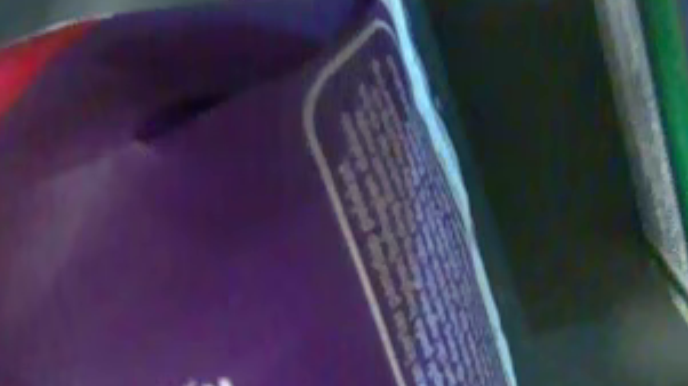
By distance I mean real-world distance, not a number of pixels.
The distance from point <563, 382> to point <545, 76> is 5.1 cm.
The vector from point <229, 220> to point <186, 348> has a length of 1.1 cm.
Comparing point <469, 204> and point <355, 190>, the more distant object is point <469, 204>.
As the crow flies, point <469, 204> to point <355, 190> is 5.0 cm.
